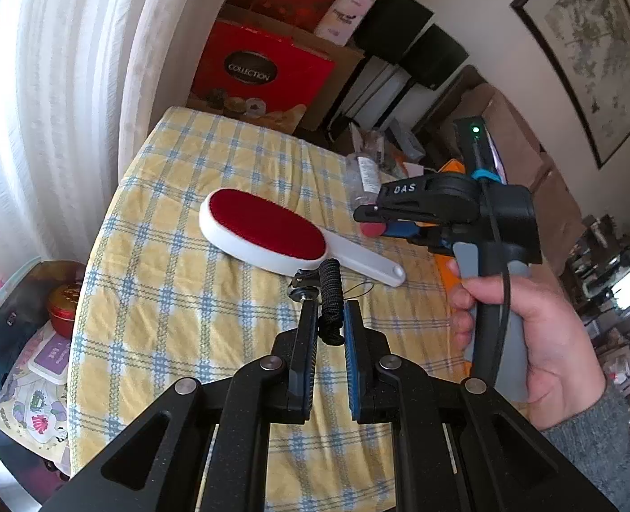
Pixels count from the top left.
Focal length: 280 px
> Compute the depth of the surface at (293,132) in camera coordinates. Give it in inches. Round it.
roughly 25 inches
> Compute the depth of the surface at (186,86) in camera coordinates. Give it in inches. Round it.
roughly 15 inches
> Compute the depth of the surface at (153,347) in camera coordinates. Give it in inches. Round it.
roughly 6 inches
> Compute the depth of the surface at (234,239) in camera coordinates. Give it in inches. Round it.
roughly 7 inches
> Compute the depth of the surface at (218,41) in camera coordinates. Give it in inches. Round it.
roughly 16 inches
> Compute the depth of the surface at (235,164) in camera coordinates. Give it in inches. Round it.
roughly 10 inches
